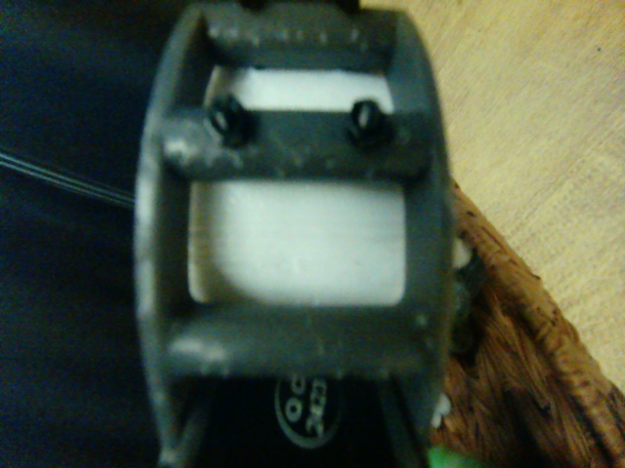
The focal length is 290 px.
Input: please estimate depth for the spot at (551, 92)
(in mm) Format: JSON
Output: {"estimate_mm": 156}
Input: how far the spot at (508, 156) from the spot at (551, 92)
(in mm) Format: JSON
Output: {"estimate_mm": 43}
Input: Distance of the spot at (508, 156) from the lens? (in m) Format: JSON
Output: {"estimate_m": 0.173}
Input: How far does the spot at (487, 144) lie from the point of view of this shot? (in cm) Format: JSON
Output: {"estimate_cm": 18.9}
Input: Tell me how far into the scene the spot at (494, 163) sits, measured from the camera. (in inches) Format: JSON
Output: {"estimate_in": 7.1}
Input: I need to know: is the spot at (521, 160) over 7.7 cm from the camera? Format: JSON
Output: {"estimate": true}
